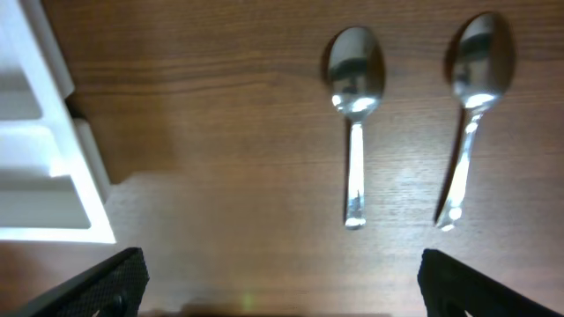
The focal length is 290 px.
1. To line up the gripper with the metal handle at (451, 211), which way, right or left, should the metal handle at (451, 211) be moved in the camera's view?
Left
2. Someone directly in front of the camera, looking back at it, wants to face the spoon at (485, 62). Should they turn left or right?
Left
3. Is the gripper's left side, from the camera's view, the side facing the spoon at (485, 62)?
No
